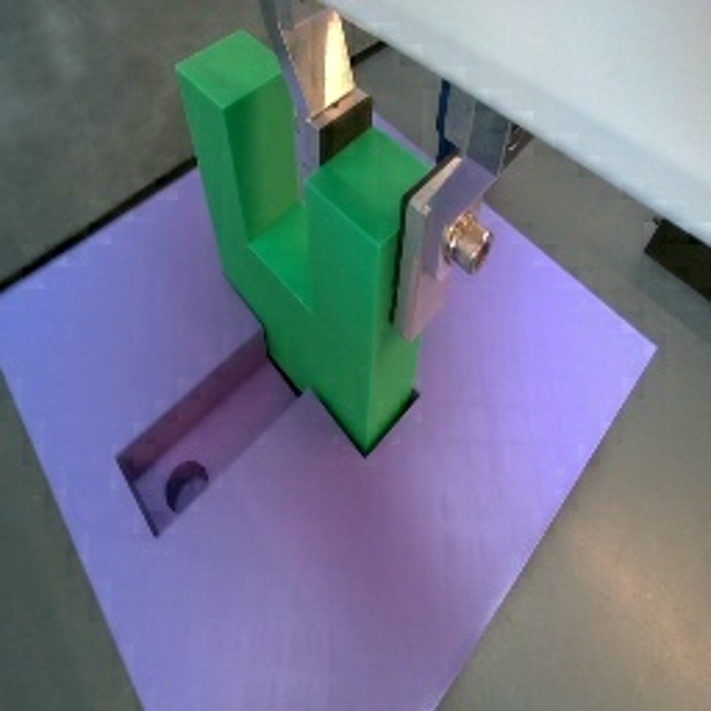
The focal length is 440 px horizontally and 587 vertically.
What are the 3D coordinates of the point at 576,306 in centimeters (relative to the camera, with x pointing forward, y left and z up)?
(21.2, -11.2, 1.9)

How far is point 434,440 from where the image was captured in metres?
0.181

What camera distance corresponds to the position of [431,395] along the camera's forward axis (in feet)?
0.622

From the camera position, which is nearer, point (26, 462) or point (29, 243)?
point (26, 462)

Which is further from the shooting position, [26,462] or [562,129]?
[26,462]

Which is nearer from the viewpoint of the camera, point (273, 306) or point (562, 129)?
point (562, 129)

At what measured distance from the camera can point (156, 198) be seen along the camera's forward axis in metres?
0.243

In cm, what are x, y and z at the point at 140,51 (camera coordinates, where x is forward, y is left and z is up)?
(31.1, 14.9, 16.7)

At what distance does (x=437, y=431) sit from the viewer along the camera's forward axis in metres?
0.182

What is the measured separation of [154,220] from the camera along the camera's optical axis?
0.235 meters

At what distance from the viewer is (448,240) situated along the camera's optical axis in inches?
4.40

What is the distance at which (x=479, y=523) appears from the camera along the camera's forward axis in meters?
0.166

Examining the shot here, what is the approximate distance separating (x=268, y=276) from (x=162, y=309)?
64mm

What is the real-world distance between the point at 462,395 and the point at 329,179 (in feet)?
0.320

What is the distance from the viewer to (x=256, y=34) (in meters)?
0.354

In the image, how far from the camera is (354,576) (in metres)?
0.157

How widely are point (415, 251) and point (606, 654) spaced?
17.5cm

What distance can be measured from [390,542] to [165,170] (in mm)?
275

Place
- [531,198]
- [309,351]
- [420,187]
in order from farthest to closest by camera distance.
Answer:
[531,198] > [309,351] > [420,187]

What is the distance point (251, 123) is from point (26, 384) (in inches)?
5.23

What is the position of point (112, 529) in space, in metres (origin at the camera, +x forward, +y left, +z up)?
(0.163, 0.089, -0.048)

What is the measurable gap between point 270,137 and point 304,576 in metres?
0.124

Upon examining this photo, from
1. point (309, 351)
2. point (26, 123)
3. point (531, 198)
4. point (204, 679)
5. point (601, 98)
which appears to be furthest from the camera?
point (531, 198)
